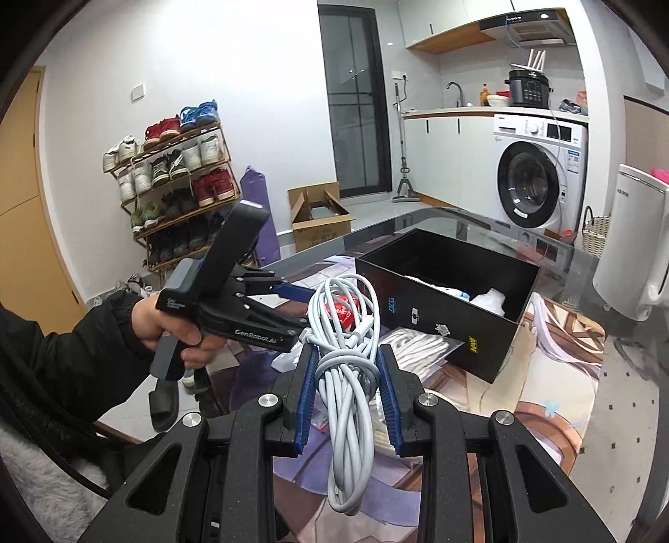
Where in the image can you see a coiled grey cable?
(347, 301)

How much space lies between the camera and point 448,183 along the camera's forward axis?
1861mm

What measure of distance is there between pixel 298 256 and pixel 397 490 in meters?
0.415

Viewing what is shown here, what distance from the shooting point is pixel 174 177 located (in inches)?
37.73

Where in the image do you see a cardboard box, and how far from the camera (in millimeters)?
(318,217), 1366 millimeters

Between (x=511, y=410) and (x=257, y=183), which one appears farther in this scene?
(x=257, y=183)

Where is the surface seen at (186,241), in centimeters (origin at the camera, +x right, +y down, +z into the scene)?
(-91.0, -27.5, 124.2)

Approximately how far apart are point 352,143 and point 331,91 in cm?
56.1

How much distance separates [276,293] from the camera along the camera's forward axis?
293 mm

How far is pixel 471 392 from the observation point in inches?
7.76

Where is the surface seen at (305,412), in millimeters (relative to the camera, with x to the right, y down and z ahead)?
(-14, 41, 78)

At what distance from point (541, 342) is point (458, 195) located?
6.207 feet

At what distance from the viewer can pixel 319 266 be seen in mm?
428

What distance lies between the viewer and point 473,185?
62.53 inches

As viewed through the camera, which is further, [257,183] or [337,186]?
[337,186]

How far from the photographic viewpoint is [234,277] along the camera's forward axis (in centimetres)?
25.4

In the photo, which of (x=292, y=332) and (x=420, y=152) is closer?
(x=292, y=332)

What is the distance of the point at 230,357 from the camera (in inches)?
10.37

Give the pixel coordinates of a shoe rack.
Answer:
[174,184]

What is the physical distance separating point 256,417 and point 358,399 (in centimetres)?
4.2
